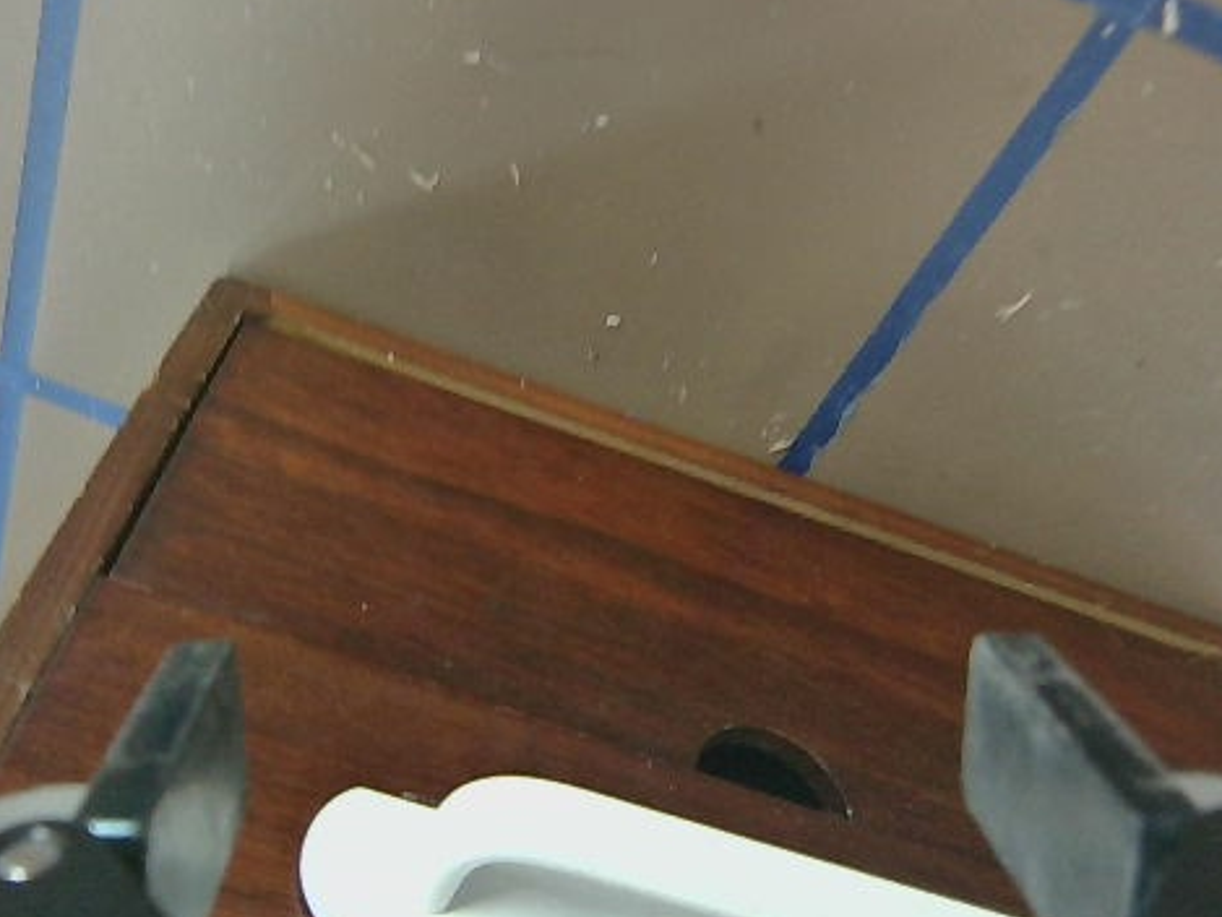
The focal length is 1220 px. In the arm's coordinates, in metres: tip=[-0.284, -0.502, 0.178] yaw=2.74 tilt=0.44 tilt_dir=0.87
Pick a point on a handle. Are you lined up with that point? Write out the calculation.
Handle: at (702, 887)
Spot straight below the gripper: (672, 82)
Offset right in the picture ≈ 0.019 m
Offset up in the picture ≈ -0.092 m
Picture right, in the arm's axes = (cos(yaw), sin(yaw)) = (cos(2.74), sin(2.74)) = (-0.920, 0.391)
Picture up, in the arm's axes = (-sin(yaw), cos(yaw)) = (-0.391, -0.920)
Move = offset right * picture right + offset up * picture up = 0.019 * (-0.920, 0.391) + (-0.092) * (-0.391, -0.920) = (0.018, 0.092) m
New position = tip + move = (-0.284, -0.502) + (0.018, 0.092) = (-0.266, -0.410) m
Length of the move = sqrt(0.018^2 + 0.092^2) = 0.094 m
Lined up (within 0.02 m)? 0.094 >= 0.02, so no
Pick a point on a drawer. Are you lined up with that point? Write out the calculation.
Drawer: at (655, 558)
Spot straight below the gripper: (672, 82)
Offset right in the picture ≈ 0.005 m
Offset up in the picture ≈ -0.114 m
Picture right, in the arm's axes = (cos(yaw), sin(yaw)) = (cos(2.74), sin(2.74)) = (-0.920, 0.391)
Picture up, in the arm's axes = (-sin(yaw), cos(yaw)) = (-0.391, -0.920)
Move = offset right * picture right + offset up * picture up = 0.005 * (-0.920, 0.391) + (-0.114) * (-0.391, -0.920) = (0.040, 0.107) m
New position = tip + move = (-0.284, -0.502) + (0.040, 0.107) = (-0.244, -0.395) m
Length of the move = sqrt(0.040^2 + 0.107^2) = 0.114 m
Lined up (within 0.02 m)? 0.114 >= 0.02, so no
